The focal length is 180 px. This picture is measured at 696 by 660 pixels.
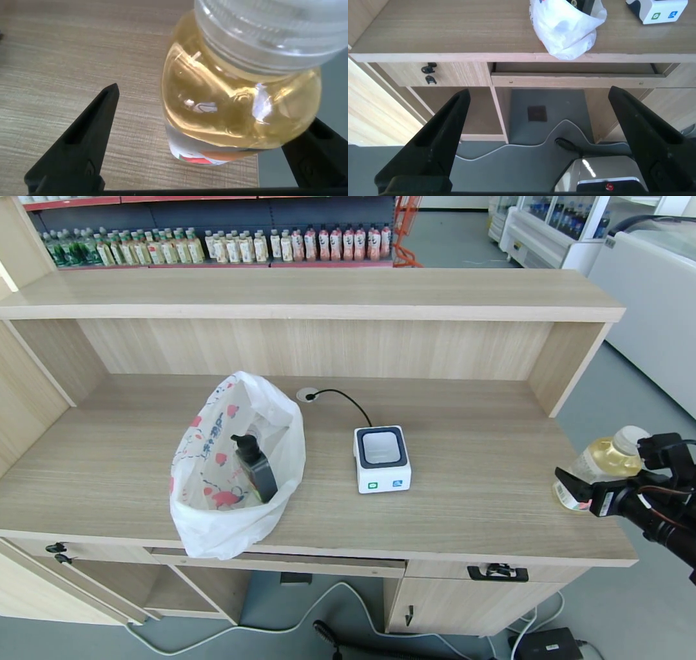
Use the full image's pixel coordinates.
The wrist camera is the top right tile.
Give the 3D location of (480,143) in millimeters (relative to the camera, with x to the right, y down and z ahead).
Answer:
(-216, 237, 1044)

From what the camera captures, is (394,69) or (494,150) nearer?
(394,69)

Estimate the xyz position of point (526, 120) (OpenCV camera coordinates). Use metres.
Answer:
(0.053, 0.112, 1.105)

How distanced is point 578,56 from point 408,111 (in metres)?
0.611

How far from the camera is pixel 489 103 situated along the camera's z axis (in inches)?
41.06

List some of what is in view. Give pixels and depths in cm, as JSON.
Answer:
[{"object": "counter", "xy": [566, 82], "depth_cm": 52.0}]

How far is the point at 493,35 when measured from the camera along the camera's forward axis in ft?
1.494

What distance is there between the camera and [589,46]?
0.397 meters

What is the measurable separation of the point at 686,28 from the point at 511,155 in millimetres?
870

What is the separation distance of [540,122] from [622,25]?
720mm

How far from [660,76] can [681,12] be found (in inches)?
6.47

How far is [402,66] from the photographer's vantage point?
1.567ft

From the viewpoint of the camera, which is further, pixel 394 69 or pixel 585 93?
pixel 585 93

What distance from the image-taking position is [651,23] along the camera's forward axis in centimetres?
46.1

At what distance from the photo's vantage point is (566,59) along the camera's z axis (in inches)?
15.21

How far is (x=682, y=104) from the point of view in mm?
626

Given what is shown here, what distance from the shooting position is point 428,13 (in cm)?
51.2

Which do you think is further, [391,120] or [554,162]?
[554,162]
